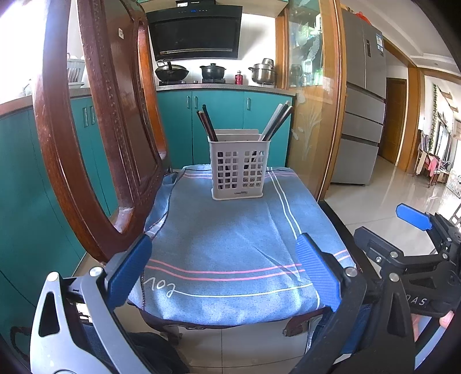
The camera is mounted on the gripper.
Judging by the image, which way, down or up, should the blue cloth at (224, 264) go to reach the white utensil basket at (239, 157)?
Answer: Up.
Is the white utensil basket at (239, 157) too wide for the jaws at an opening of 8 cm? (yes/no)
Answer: Yes.
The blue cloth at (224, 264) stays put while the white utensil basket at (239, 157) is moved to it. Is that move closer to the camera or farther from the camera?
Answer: Closer.
